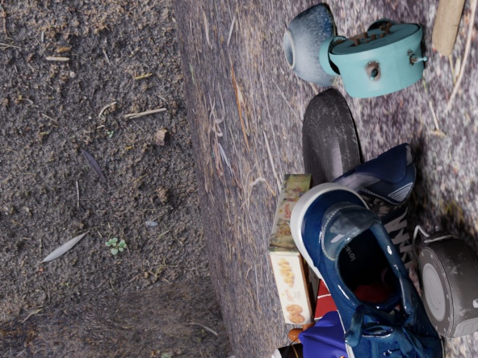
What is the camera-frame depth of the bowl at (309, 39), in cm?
97.1
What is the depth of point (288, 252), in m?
0.963
